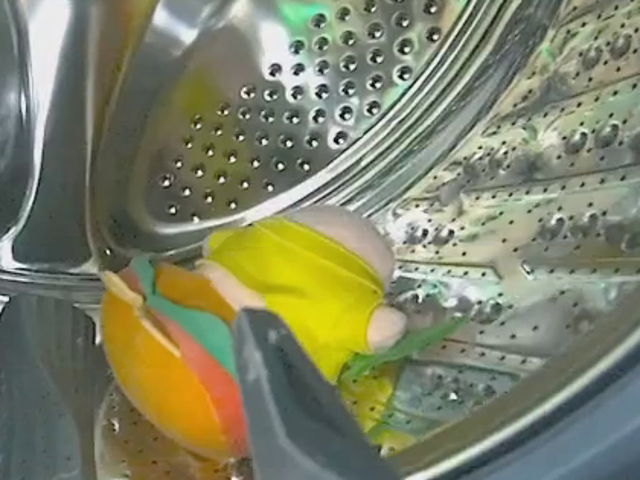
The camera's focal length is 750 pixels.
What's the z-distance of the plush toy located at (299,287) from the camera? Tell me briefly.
It's about 390 mm away.
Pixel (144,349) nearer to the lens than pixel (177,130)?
yes
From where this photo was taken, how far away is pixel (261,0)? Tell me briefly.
Somewhere near 464 mm.
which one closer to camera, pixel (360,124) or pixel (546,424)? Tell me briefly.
Closer: pixel (546,424)
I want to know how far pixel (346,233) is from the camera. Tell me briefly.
Its depth is about 417 mm.
